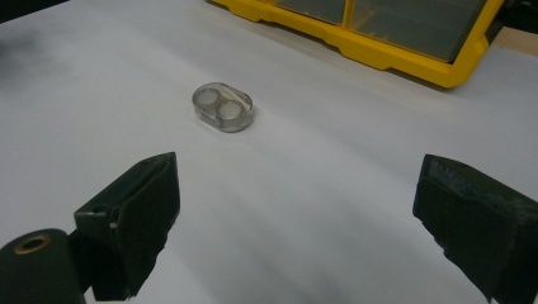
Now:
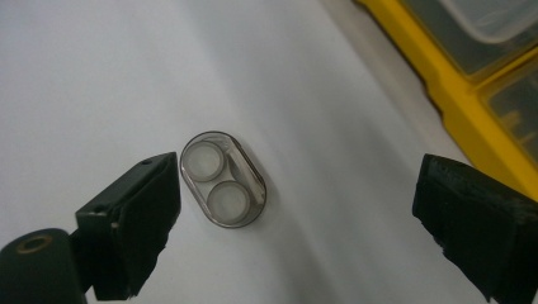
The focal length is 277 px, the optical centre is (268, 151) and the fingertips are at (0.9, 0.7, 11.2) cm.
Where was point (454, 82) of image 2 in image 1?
[334, 29]
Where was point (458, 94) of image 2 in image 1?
[339, 32]
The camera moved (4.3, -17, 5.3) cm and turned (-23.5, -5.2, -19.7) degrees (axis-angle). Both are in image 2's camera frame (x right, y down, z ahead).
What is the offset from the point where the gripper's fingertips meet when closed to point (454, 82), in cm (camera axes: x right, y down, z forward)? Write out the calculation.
Same point in image 1: (334, 29)
Lens distortion: small
With the camera's turn undone = (334, 29) rotated by (23.5, 5.2, 19.7) degrees = (463, -103)
Shift in y = -103 - 82 = -185 px
Pixels from centre = -103 - 151 = -254 px
Depth = (focal length * move down - pixels from centre * move ahead) / shift = (277 * (-17) - (-254) * 5.3) / (-185) = (-4709 - (-1346.2)) / (-185) = -3362.8 / (-185) = 18.2 cm
Right of the camera ≈ 12.4 cm
Down from the camera ≈ -4.6 cm
From the fingertips = (right, down, depth) - fingertips = (12.4, -4.6, 18.2) - (0.9, 0.7, 11.2) = (11.5, -5.3, 7.0) cm
Between the fingers? no
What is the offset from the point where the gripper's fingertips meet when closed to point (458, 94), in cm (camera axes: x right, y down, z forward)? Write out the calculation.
Same point in image 1: (339, 32)
Lens distortion: small
With the camera's turn undone = (339, 32) rotated by (23.5, 5.2, 19.7) degrees = (467, -96)
Shift in y = -96 - 94 = -190 px
Pixels from centre = -96 - 151 = -247 px
Depth = (focal length * move down - pixels from centre * move ahead) / shift = (277 * (-17) - (-247) * 5.3) / (-190) = (-4709 - (-1309.1)) / (-190) = -3399.9 / (-190) = 17.9 cm
Right of the camera ≈ 12.4 cm
Down from the camera ≈ -3.8 cm
From the fingertips = (right, down, depth) - fingertips = (12.4, -3.8, 17.9) - (0.9, 0.7, 11.2) = (11.5, -4.5, 6.7) cm
Between the fingers? no
